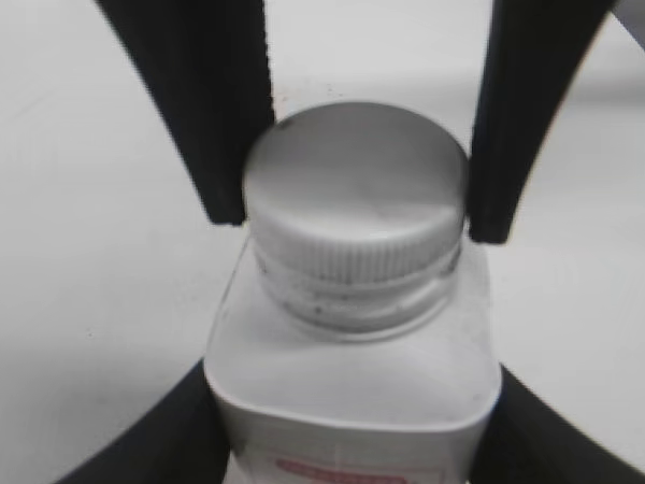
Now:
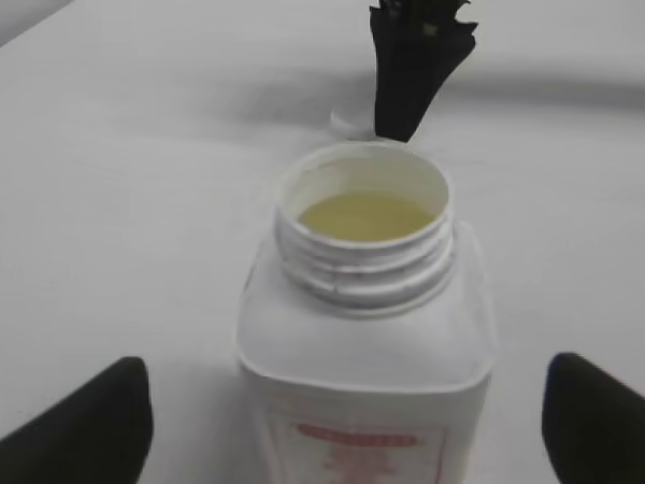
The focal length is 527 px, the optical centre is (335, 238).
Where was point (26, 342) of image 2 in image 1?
out of view
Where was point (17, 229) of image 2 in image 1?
out of view
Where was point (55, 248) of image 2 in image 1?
out of view
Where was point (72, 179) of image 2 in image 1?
out of view
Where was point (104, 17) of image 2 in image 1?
[4, 18]
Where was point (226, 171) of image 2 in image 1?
[139, 173]
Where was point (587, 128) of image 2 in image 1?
hidden
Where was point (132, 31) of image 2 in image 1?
[34, 30]
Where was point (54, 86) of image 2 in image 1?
out of view
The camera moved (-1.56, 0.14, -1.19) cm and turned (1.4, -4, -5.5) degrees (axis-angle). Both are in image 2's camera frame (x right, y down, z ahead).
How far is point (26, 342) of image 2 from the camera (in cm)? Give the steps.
Same point in image 1: out of view, so can't triangulate
Depth ≈ 18.5 cm
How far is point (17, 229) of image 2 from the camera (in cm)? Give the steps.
Same point in image 1: out of view, so can't triangulate
Depth ≈ 22.7 cm
